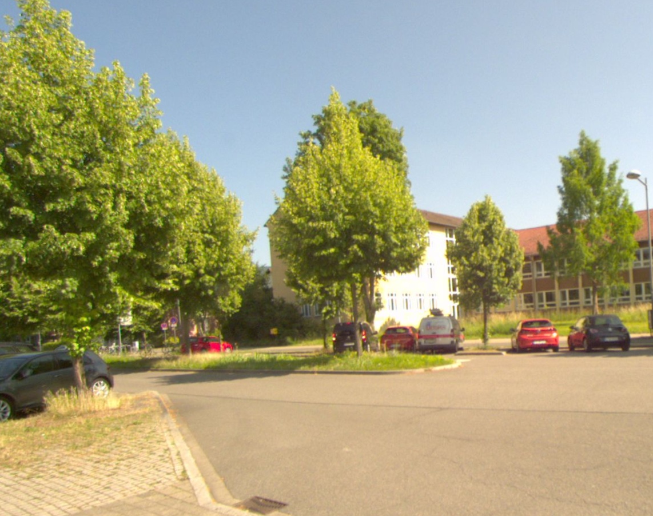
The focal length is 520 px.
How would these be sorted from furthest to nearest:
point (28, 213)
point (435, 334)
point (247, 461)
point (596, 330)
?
point (435, 334), point (596, 330), point (28, 213), point (247, 461)

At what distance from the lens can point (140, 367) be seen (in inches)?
1053

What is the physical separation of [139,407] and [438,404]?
7.24 m

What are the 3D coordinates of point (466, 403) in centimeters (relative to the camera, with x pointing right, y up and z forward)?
(271, -279, 958)

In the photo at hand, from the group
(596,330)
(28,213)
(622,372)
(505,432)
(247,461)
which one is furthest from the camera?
(596,330)

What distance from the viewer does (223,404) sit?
13223 millimetres

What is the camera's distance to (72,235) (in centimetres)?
1204

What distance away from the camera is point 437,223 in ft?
200

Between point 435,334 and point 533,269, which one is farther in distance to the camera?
point 533,269

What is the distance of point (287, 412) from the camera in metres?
11.0

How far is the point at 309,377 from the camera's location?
669 inches

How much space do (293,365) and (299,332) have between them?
1101 inches

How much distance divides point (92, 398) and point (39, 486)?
17.7 ft

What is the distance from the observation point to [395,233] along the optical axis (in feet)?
57.1

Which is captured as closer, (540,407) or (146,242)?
(540,407)

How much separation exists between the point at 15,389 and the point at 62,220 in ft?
13.3

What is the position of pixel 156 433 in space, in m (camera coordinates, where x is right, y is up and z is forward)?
(-2.70, -3.01, 9.62)

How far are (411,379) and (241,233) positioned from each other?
15516mm

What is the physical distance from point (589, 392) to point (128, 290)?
33.1 ft

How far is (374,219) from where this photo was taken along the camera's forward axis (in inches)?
650

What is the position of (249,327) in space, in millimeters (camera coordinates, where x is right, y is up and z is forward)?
(-6316, -6493, 50920)

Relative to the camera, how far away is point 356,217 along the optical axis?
1733 centimetres

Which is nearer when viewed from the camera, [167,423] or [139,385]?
[167,423]
